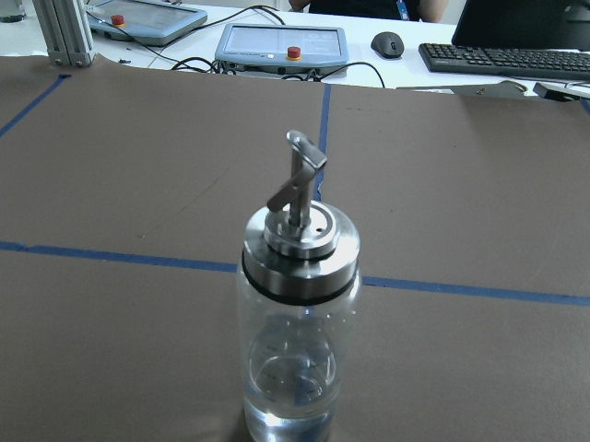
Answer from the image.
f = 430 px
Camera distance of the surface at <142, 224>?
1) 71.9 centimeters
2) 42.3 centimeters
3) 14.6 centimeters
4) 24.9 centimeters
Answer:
2)
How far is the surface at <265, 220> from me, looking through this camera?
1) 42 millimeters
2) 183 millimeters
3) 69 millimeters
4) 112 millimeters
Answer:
2)
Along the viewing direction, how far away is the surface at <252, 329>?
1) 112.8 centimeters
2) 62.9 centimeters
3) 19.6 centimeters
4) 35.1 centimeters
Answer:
3)
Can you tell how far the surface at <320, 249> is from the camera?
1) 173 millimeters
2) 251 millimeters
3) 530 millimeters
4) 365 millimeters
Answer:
1)
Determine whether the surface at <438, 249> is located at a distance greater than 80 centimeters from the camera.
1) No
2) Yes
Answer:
1)
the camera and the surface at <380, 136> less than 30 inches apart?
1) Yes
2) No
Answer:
1)
